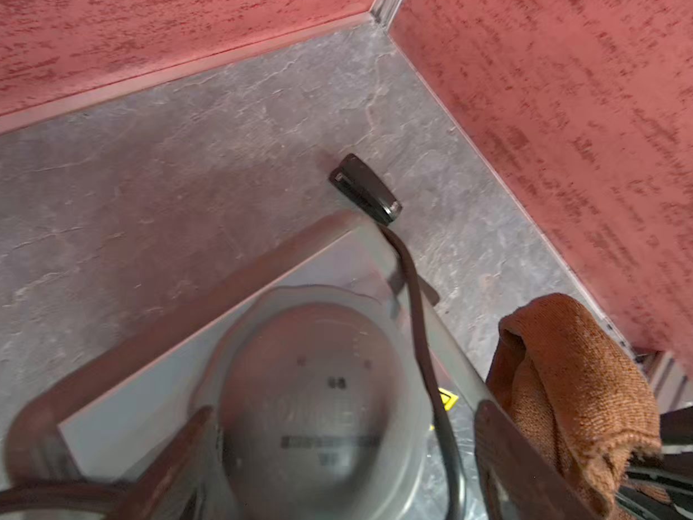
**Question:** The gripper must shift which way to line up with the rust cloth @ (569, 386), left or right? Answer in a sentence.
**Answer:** To center on the rust cloth, the arm must translate right.

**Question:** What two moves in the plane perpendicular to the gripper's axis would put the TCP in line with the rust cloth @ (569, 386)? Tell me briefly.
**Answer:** Move 100 mm right and 55 mm down.

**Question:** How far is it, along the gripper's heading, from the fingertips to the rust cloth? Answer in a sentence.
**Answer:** In the pointing direction, the distance still to close between the jaws and the rust cloth is 55 mm.

